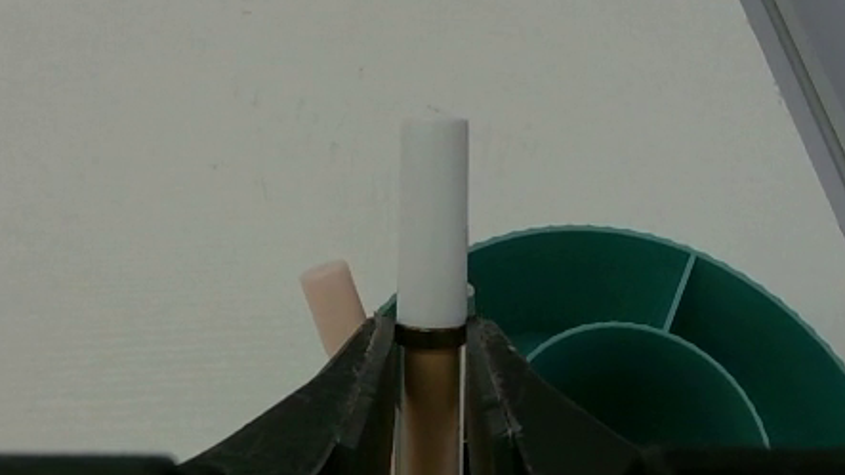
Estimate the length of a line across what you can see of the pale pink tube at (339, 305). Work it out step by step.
True span: about 1.3 cm
Endpoints: (311, 315), (359, 298)
Span in the image = sqrt((359 - 311)^2 + (315 - 298)^2) = 51 px
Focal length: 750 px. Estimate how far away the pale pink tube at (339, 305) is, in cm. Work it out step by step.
Distance = focal length * true span / span in the image = 750 * 1.3 / 51 = 19.1 cm
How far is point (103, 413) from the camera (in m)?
0.28
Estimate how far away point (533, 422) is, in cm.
9.0
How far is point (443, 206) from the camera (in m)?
0.14
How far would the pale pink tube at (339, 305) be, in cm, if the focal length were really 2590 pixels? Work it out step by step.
Distance = focal length * true span / span in the image = 2590 * 1.3 / 51 = 66.0 cm
